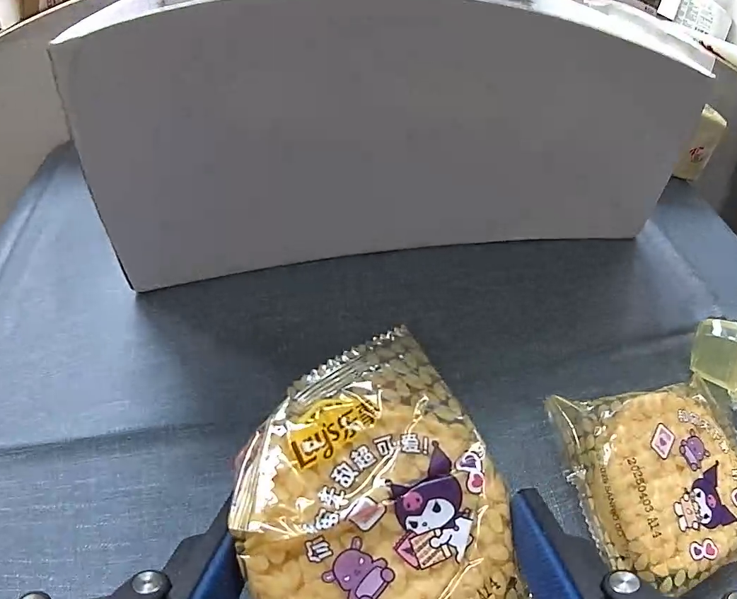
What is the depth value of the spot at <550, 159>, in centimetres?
18.2

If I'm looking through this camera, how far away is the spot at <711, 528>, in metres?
0.102

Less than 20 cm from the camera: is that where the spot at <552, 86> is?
Yes

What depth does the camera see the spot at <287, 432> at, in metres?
0.101

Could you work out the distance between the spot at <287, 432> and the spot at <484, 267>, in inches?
5.3

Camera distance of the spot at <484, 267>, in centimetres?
20.4

